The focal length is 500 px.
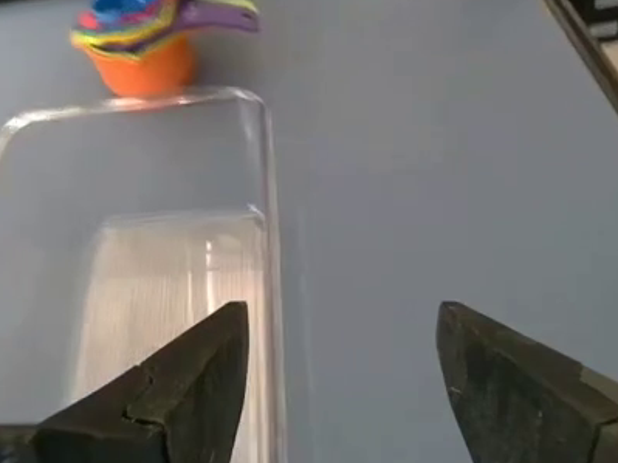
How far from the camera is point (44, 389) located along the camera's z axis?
0.29 metres

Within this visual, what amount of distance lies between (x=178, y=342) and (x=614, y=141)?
38.3 centimetres

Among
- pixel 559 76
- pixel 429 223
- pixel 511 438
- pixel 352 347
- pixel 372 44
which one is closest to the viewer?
pixel 511 438

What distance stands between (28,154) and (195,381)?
0.916 ft

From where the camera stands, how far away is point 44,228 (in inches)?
14.19

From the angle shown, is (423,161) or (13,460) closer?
(13,460)

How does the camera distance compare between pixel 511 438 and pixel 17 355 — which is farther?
pixel 17 355

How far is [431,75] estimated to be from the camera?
419mm

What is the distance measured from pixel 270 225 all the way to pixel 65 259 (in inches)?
5.64

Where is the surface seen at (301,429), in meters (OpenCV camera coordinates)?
(-0.004, 0.108, 0.273)

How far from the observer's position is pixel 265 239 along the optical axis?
339 mm

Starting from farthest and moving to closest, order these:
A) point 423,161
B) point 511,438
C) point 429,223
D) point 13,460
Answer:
point 423,161 > point 429,223 > point 511,438 > point 13,460

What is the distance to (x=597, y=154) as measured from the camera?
36.2 cm

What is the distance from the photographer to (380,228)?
0.34 m

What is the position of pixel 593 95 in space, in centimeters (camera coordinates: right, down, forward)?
(22.1, -10.6, 39.3)

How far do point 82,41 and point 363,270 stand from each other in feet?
0.88

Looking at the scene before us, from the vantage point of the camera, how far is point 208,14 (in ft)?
1.28

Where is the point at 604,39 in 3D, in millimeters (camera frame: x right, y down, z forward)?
(380, -247, 650)

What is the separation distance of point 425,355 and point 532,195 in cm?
14.0

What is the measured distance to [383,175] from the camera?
36.5 centimetres

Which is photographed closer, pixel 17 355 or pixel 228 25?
pixel 17 355

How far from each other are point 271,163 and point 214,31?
0.572 ft

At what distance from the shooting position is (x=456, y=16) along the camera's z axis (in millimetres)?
458
